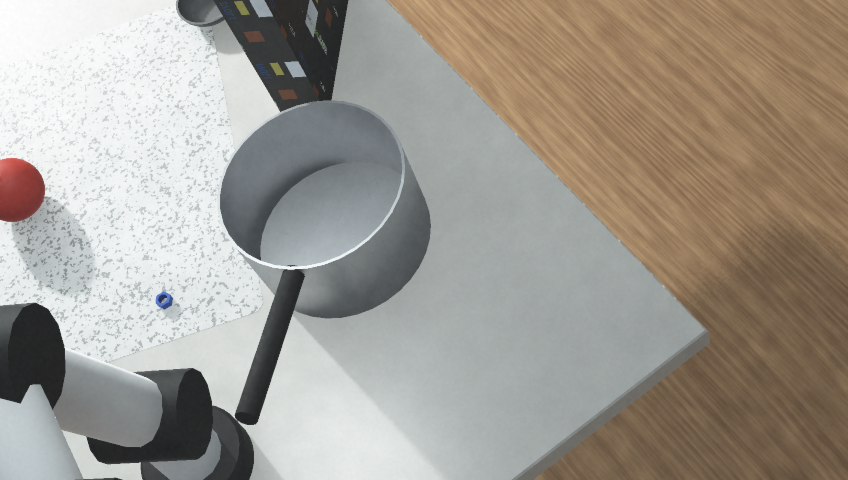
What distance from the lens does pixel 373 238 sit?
54.92 inches

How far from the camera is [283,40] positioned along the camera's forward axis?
1505 millimetres

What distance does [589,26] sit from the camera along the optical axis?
2.45 meters

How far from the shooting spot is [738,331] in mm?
2105

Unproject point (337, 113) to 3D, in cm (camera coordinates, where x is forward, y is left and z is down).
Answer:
(150.2, 9.1, -13.3)

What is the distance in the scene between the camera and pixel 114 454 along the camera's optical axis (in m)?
1.31

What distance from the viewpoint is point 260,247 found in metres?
1.56

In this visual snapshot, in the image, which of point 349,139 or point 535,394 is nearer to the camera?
point 535,394

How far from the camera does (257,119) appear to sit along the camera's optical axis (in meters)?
1.65

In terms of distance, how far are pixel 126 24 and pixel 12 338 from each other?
832 millimetres

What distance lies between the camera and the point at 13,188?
1613mm

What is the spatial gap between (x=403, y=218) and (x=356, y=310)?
119 mm

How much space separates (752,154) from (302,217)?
0.95m

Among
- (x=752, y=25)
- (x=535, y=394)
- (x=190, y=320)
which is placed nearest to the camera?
(x=535, y=394)

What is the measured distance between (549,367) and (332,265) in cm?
23.5

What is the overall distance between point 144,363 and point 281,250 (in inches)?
7.45

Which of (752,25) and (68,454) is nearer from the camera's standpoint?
(68,454)

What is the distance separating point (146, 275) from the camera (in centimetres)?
158.1

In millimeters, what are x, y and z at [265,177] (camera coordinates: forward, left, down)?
(1544, 171, -68)

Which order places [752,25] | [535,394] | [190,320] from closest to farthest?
[535,394] < [190,320] < [752,25]

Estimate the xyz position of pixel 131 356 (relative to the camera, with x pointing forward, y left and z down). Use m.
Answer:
(1.534, 0.314, 0.125)

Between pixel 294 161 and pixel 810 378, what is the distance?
35.09 inches
